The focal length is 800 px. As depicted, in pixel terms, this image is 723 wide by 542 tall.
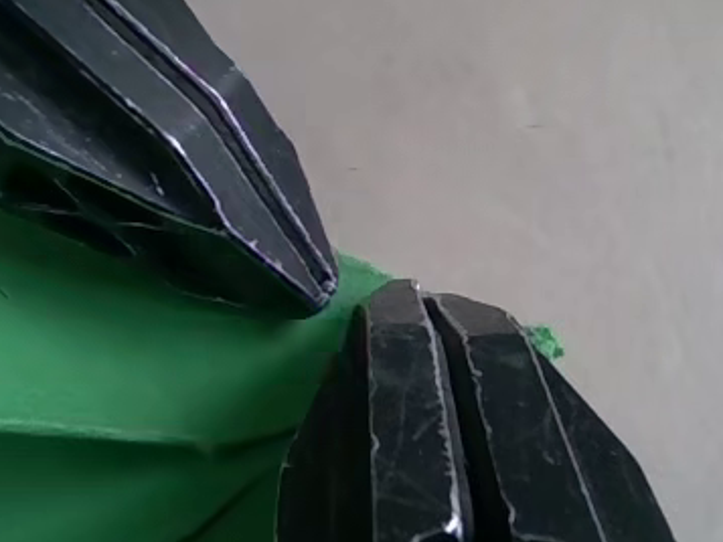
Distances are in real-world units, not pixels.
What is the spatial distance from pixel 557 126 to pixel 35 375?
3.36 inches

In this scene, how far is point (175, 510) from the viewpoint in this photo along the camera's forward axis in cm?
9.5

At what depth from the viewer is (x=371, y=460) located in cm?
6.5

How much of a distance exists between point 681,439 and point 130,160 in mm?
78

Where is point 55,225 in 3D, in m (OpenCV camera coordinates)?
(-0.037, -0.006, 0.096)

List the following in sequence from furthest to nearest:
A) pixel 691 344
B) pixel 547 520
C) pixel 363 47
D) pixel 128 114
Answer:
pixel 363 47 → pixel 691 344 → pixel 128 114 → pixel 547 520

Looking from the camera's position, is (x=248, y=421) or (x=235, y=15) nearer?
(x=248, y=421)

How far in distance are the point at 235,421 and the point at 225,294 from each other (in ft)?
0.05

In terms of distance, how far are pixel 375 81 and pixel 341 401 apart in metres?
0.07

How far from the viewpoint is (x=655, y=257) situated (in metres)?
0.12

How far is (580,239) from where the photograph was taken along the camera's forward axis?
0.12 meters

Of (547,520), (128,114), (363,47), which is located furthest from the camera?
(363,47)

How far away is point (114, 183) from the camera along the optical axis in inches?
3.43

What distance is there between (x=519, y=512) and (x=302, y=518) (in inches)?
0.68

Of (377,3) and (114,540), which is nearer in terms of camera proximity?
(114,540)

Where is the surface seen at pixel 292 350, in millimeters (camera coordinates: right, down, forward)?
(-9, 10, 106)

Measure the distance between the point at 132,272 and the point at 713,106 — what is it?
98 millimetres

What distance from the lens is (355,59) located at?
0.13 metres

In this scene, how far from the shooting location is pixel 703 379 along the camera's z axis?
10.9 centimetres

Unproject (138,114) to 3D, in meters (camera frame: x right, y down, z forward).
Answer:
(-0.024, -0.017, 0.085)

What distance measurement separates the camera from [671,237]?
11.9 cm

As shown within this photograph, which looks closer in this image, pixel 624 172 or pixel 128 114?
pixel 128 114

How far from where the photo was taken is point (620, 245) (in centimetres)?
11.8
